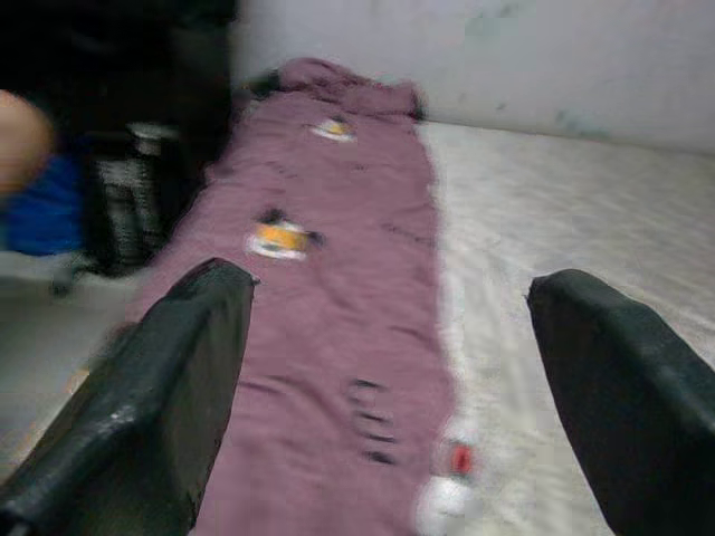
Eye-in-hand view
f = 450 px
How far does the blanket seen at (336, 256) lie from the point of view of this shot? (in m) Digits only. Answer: 0.732
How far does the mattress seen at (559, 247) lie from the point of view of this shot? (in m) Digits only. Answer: 0.861
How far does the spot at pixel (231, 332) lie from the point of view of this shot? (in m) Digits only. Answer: 0.088
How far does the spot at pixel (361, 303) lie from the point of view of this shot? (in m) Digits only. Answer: 0.645
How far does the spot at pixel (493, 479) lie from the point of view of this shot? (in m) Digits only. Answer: 0.472
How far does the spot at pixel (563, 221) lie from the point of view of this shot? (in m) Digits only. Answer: 0.946
